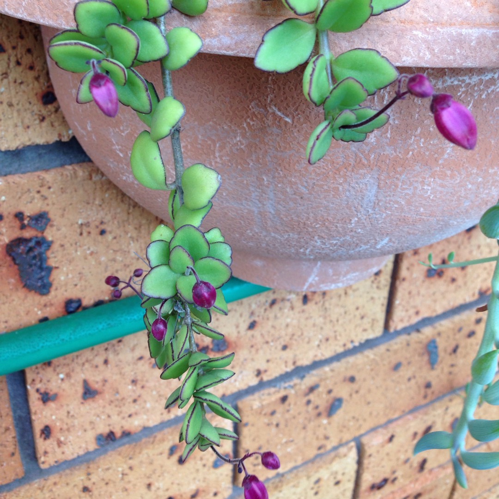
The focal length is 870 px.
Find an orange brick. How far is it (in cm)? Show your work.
Location: (143, 387)
Edge pixels: (33, 420), (386, 298)
Span in the image = sqrt((386 - 33)^2 + (420 - 298)^2) = 373 px
True span ≈ 25.6 cm
Depth = focal length * true span / span in the image = 870 * 25.6 / 373 = 59.7 cm
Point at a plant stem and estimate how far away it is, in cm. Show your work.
Location: (178, 128)
Edge pixels: (161, 17), (182, 204)
Span in the image = sqrt((182 - 161)^2 + (204 - 17)^2) = 188 px
True span ≈ 7.2 cm
Depth = focal length * true span / span in the image = 870 * 7.2 / 188 = 33.3 cm
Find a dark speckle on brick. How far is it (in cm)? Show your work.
Location: (32, 262)
Edge pixels: (22, 237), (44, 294)
Span in the image = sqrt((44 - 22)^2 + (294 - 237)^2) = 61 px
True span ≈ 3.5 cm
Depth = focal length * true span / span in the image = 870 * 3.5 / 61 = 49.9 cm
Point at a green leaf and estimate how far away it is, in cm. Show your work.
Location: (365, 68)
Edge pixels: (332, 61), (397, 76)
Span in the image = sqrt((397 - 332)^2 + (76 - 61)^2) = 67 px
True span ≈ 2.4 cm
Depth = focal length * true span / span in the image = 870 * 2.4 / 67 = 31.2 cm
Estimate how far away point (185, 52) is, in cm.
32.2
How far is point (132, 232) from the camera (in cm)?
54.0
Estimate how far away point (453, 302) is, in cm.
73.3
